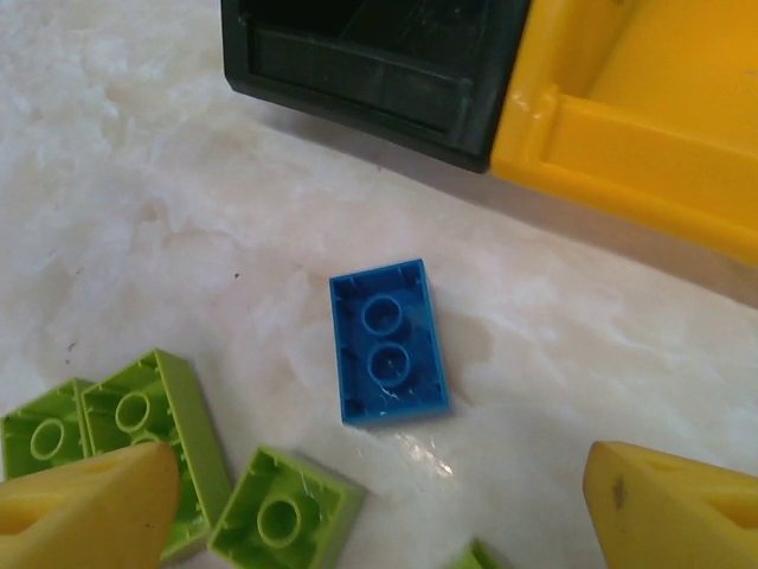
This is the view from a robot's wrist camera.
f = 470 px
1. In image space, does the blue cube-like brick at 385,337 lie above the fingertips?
yes
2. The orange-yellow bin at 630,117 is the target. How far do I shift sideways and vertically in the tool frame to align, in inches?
2.7 in to the right and 2.4 in up
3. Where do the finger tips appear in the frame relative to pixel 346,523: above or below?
above
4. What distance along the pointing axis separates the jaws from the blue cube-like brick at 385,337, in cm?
5.6 cm
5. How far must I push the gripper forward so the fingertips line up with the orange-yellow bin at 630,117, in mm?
64 mm
